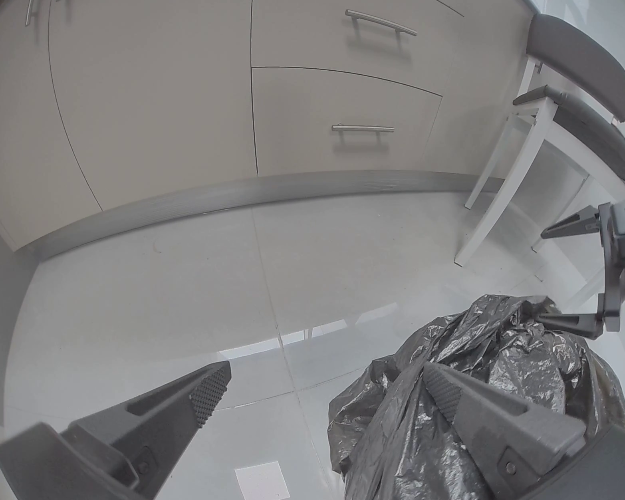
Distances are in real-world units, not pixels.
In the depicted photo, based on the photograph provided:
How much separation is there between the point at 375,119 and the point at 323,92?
0.458ft

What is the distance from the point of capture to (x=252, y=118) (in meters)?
0.355

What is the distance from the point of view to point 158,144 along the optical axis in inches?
12.60

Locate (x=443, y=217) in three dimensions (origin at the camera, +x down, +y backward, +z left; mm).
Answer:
(-111, -600, -423)

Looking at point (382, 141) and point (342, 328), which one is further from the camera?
point (382, 141)

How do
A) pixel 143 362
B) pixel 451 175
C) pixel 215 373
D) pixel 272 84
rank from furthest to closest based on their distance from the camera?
pixel 451 175
pixel 272 84
pixel 143 362
pixel 215 373

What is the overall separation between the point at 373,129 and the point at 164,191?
0.472 meters

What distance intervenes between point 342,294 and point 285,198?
329mm

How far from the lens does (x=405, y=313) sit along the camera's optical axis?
0.356 m

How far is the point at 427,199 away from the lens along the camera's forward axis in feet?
2.197

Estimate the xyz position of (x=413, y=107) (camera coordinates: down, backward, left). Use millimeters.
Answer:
(-348, -412, -238)

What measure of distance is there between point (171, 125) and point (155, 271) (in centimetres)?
29.3

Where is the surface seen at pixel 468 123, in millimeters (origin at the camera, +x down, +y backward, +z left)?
(-391, -470, -458)

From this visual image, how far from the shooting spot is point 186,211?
497mm

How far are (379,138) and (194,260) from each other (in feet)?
1.663

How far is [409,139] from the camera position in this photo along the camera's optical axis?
47.8cm

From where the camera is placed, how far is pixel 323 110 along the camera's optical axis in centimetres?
37.9

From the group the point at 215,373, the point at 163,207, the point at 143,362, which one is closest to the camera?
the point at 215,373

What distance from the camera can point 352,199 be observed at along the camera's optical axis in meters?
0.615

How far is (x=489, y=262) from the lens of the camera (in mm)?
475

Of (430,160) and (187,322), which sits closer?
(187,322)

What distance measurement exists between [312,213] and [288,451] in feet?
1.641
